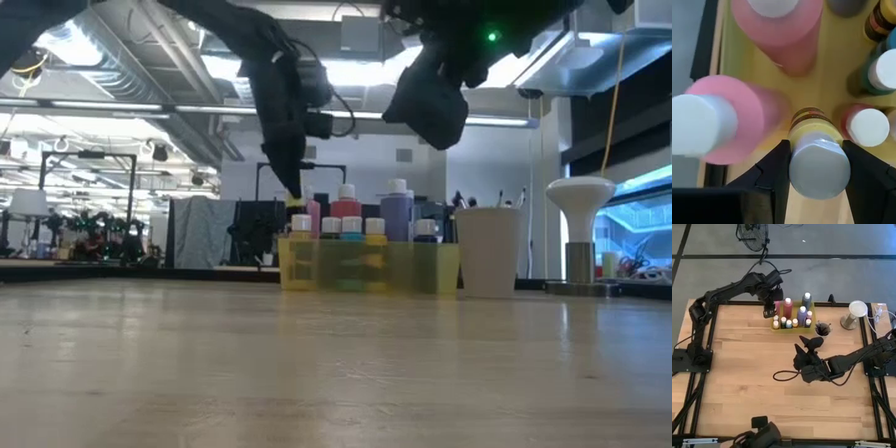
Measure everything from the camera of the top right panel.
Pick the nearer of the pale cap at column 819, row 169 and the small yellow bottle at column 812, row 124. Reply in plain English. Looks like the pale cap.
Taking the spot at pixel column 672, row 189 as the reference, how far behind it is the spot at pixel column 864, row 133 in depth? A rough figure will do. Reply in plain English. The gap is 99 mm.
What's the camera depth reading for the spot at pixel column 828, row 133? A rough figure will do. Reply in plain English. Depth: 104 mm.
